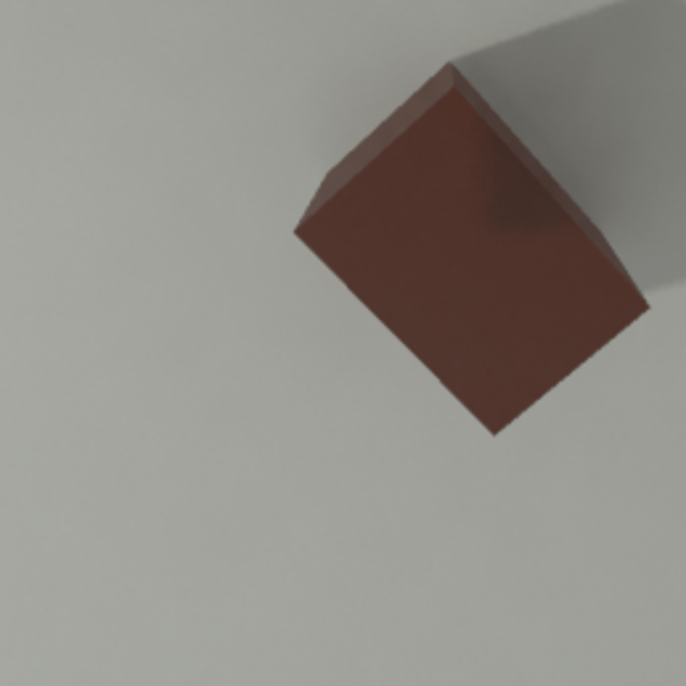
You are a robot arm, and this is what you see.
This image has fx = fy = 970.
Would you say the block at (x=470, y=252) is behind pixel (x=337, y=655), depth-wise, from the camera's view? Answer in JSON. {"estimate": false}
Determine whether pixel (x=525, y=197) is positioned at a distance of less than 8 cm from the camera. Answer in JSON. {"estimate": false}
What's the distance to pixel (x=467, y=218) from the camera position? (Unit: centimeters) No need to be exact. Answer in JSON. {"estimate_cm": 15}
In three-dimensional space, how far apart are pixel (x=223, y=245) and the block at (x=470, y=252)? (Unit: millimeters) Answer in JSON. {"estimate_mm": 73}
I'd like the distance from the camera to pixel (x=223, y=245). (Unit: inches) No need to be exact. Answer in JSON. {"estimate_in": 8}
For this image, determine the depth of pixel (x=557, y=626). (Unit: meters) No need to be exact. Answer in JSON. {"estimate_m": 0.24}
